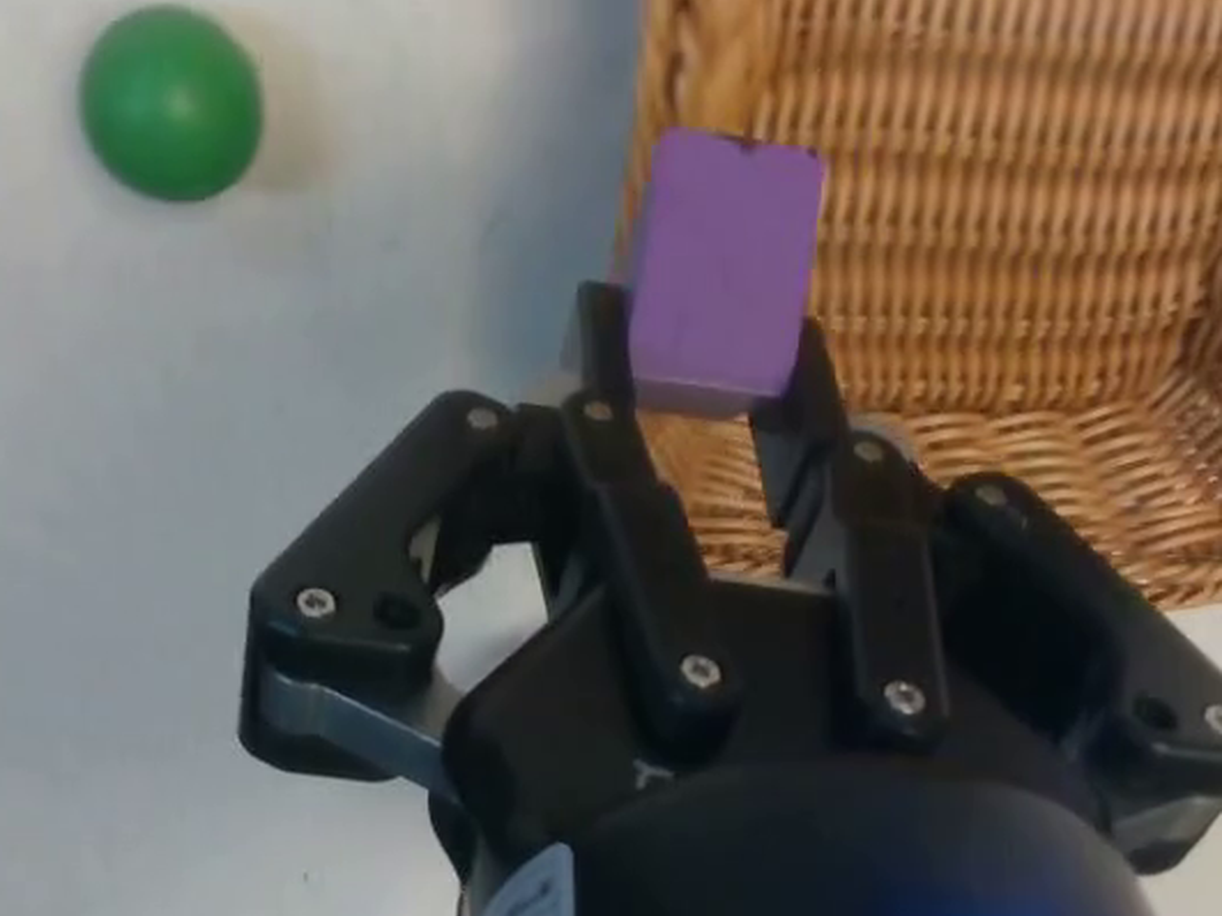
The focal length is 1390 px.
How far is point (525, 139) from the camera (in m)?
0.366
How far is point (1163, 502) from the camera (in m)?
0.382
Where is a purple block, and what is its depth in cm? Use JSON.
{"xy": [721, 270], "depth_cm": 21.1}
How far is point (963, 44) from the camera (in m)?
0.333
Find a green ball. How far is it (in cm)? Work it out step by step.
Pixel: (169, 104)
Opposite edges: (79, 103), (263, 103)
Apparent size = 263 − 79 = 184 px
True size ≈ 4.3 cm
Distance from the camera = focal length × true size ÷ apparent size = 1390 × 4.3 ÷ 184 = 32.5 cm
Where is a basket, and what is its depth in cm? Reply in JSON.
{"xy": [993, 203], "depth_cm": 35.8}
